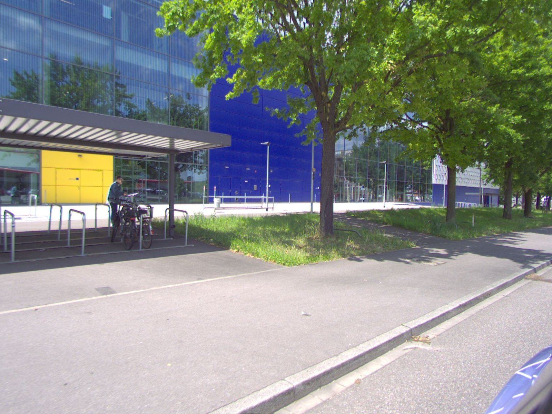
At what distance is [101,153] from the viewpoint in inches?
418

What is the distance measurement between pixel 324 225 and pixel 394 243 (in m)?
2.17

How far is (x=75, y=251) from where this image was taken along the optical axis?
7.04 metres

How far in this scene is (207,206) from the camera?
24142 millimetres

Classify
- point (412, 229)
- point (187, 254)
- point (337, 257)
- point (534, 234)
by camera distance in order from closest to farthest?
point (187, 254)
point (337, 257)
point (412, 229)
point (534, 234)

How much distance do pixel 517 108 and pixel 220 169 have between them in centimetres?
1909

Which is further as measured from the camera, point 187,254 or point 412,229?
point 412,229

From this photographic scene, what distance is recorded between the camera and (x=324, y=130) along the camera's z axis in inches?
449

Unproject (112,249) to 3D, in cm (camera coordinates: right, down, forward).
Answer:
(-368, 93, 748)

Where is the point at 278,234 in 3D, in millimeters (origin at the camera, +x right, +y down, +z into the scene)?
(67, 882, 11591)

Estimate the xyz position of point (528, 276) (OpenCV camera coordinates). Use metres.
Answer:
(5.41, 1.43, 7.79)

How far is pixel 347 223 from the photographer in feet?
51.2

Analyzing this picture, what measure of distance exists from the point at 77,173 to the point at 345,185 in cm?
2852

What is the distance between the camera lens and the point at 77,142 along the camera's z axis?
790 cm

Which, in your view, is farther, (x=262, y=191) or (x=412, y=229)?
(x=262, y=191)

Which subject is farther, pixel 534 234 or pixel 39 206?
pixel 39 206

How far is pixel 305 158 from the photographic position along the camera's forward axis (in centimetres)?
3514

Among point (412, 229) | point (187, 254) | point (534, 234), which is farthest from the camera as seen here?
point (534, 234)

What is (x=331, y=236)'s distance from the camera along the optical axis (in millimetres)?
11239

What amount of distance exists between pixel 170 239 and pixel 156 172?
32.4 m

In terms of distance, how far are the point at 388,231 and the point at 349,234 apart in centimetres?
226

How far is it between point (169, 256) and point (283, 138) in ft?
87.5

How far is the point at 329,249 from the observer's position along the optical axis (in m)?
9.00
